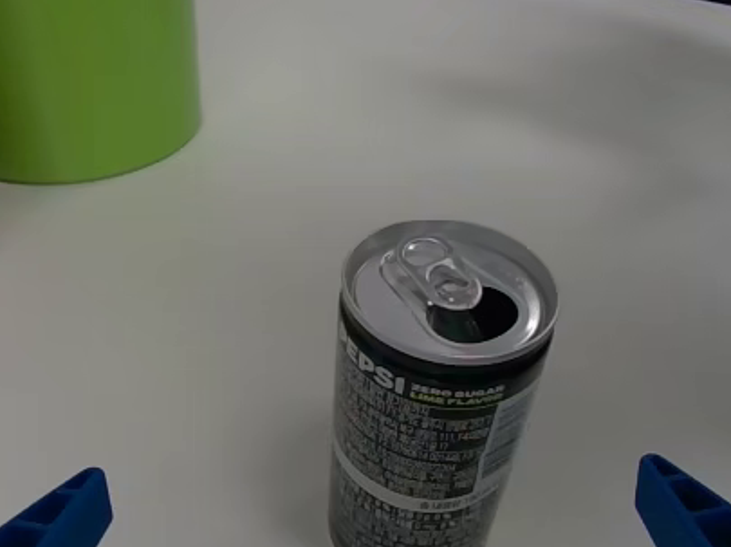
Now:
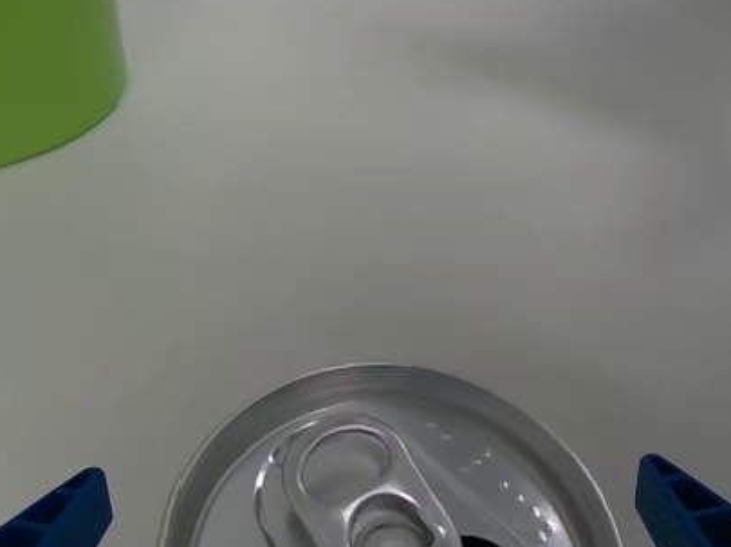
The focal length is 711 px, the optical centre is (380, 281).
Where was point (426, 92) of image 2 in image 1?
[435, 120]
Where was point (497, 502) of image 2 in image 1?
[498, 275]
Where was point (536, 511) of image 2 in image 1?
[517, 279]
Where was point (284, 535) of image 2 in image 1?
[398, 283]
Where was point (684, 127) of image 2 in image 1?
[639, 143]
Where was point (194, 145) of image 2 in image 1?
[260, 158]
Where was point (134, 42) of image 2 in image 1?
[203, 84]
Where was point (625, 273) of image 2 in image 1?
[590, 243]
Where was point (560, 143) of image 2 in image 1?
[541, 155]
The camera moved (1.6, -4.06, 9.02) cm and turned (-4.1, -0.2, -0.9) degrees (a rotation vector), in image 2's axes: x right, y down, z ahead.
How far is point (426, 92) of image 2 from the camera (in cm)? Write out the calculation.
Match in image 1: (435, 120)
Lens distortion: small
With the camera's turn undone = (435, 120) rotated by (4.1, 0.2, 0.9) degrees = (442, 66)
Shift in y = 66 - 92 = -26 px
Pixels from centre = 66 - 281 = -215 px
Depth = (focal length × move down - pixels from centre × move ahead) / shift = (711 × (-4.06) - (-215) × 9.02) / (-26) = (-2886.66 - (-1939.3)) / (-26) = -947.36 / (-26) = 36.4 cm
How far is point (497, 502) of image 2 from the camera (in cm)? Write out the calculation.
Match in image 1: (498, 275)
Lens distortion: small
With the camera's turn undone = (498, 275) rotated by (4.1, 0.2, 0.9) degrees = (501, 226)
Shift in y = 226 - 502 = -276 px
Pixels from centre = 226 - 281 = -55 px
Depth = (focal length × move down - pixels from centre × move ahead) / shift = (711 × (-4.06) - (-55) × 9.02) / (-276) = (-2886.66 - (-496.1)) / (-276) = -2390.56 / (-276) = 8.7 cm
